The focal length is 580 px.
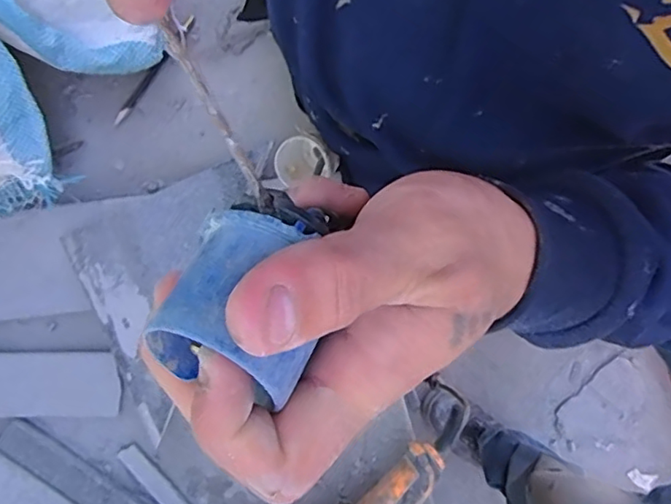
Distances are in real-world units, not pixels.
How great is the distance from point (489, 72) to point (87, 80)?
1.310ft

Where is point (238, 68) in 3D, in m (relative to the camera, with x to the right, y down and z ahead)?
(-0.092, -0.174, 0.549)

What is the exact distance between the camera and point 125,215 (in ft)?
1.616

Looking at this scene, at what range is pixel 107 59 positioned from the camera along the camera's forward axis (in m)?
0.488

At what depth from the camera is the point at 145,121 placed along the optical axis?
21.15 inches

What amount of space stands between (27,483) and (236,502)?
0.587 feet

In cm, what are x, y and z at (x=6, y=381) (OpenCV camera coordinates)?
(-29.0, 11.5, 50.0)

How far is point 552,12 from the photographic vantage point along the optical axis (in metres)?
0.212

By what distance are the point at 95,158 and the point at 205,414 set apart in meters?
0.445

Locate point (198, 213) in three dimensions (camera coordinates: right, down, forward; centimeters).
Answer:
(-11.7, -3.3, 49.0)

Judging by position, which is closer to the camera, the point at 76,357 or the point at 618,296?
the point at 618,296

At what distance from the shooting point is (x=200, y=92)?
1.779 ft

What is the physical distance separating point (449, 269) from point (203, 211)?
364mm

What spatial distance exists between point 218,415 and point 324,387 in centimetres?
3.0

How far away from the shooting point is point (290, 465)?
0.475ft

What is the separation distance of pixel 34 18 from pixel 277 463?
45.2 cm

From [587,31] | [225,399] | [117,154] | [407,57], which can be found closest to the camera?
[225,399]

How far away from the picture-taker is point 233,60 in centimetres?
54.8

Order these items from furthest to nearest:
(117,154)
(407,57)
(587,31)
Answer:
(117,154) > (407,57) > (587,31)

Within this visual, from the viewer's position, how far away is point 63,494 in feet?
1.596

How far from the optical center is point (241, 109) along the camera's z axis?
54.3 centimetres

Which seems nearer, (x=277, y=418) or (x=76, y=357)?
(x=277, y=418)

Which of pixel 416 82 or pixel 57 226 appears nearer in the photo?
pixel 416 82
